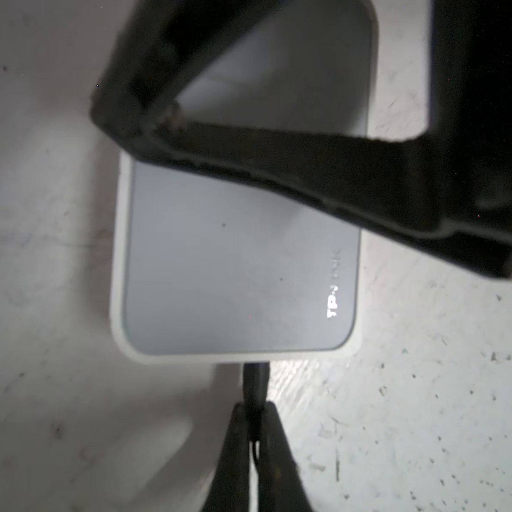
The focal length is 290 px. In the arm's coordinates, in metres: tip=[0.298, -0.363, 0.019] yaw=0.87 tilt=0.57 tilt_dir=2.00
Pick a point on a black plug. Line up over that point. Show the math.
Black plug: pixel (254, 381)
Spot straight below the gripper: (246, 408)
Gap right in the picture: about 0.000 m
Gap up in the picture: about 0.012 m
Picture right, in the arm's axes = (cos(yaw), sin(yaw)) = (cos(0.87), sin(0.87)) = (0.645, 0.764)
Picture up, in the arm's axes = (-sin(yaw), cos(yaw)) = (-0.764, 0.645)
Move = gap right * picture right + gap up * picture up = 0.000 * (0.645, 0.764) + 0.012 * (-0.764, 0.645) = (-0.009, 0.008) m
New position = tip + move = (0.298, -0.363) + (-0.009, 0.008) = (0.289, -0.355) m
Distance to move = sqrt((-0.009)^2 + 0.008^2) = 0.012 m
Lined up before the move (within 0.02 m)? 0.012 < 0.02, so yes
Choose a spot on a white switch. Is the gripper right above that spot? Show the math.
White switch: pixel (234, 266)
Spot straight below the gripper: (246, 408)
Gap right in the picture: about -0.009 m
Gap up in the picture: about 0.046 m
Picture right, in the arm's axes = (cos(yaw), sin(yaw)) = (cos(0.87), sin(0.87)) = (0.645, 0.764)
Picture up, in the arm's axes = (-sin(yaw), cos(yaw)) = (-0.764, 0.645)
Move = gap right * picture right + gap up * picture up = -0.009 * (0.645, 0.764) + 0.046 * (-0.764, 0.645) = (-0.041, 0.023) m
New position = tip + move = (0.298, -0.363) + (-0.041, 0.023) = (0.257, -0.340) m
Distance to move = sqrt((-0.041)^2 + 0.023^2) = 0.047 m
Lined up (within 0.02 m)? 0.047 >= 0.02, so no
